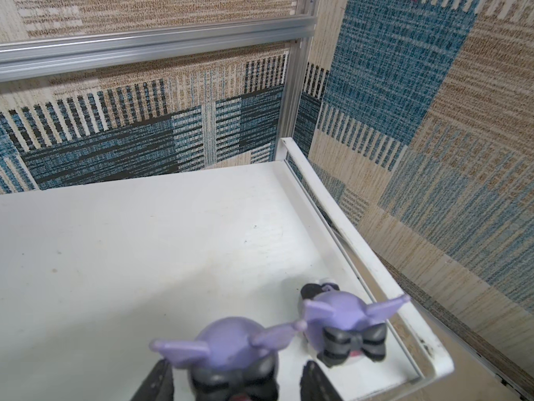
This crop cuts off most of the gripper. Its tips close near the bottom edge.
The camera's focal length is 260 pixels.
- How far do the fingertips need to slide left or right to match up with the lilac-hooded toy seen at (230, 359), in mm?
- left by 4 millimeters
